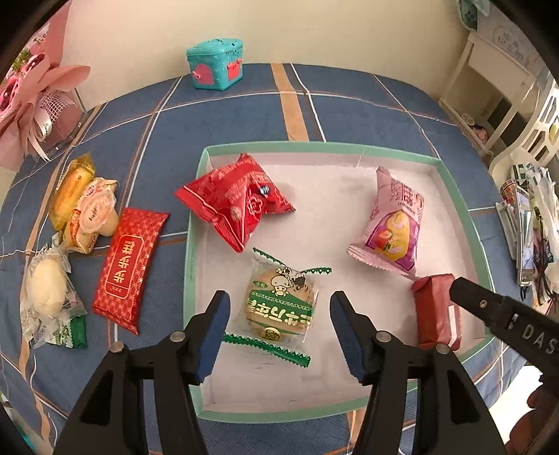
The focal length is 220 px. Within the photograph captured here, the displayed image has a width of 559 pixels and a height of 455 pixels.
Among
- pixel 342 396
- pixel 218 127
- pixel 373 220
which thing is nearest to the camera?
pixel 342 396

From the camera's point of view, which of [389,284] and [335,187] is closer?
[389,284]

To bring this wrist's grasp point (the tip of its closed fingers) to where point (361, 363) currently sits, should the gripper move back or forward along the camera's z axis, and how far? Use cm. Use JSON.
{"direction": "back", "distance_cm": 6.5}

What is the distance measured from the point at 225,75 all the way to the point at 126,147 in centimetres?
19.2

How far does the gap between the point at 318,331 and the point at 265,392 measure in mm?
65

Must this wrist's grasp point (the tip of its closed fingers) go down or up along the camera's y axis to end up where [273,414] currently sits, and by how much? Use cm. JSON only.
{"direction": "down", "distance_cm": 8.3}

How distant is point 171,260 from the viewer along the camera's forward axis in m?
0.173

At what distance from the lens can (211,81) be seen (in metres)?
0.273

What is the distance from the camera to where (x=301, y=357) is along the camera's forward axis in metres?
0.143

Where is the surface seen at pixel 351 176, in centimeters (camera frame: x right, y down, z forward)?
(8.0, -7.0, 21.6)

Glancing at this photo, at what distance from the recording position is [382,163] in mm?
219

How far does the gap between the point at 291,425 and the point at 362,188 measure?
23.3 centimetres

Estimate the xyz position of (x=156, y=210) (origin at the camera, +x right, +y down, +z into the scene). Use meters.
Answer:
(-0.124, -0.031, 0.192)

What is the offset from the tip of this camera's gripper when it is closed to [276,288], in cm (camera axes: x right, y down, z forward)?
(-0.1, -0.2, 1.5)

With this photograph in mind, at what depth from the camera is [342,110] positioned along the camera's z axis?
27.0 centimetres

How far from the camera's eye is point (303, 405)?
0.127 meters

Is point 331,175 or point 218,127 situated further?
point 218,127

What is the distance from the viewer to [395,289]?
0.555 feet

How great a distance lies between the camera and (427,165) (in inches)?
8.60

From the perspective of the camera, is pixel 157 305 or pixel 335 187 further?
pixel 335 187

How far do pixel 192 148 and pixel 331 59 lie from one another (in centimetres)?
38.6

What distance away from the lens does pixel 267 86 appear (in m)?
0.291

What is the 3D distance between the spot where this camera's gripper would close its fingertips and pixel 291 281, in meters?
0.021

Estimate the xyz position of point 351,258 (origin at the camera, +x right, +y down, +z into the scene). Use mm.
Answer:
(64, 16, 179)

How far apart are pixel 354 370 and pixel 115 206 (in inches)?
10.47

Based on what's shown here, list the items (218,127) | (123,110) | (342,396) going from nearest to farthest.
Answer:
(342,396)
(218,127)
(123,110)

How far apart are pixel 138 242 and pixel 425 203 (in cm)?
31.3
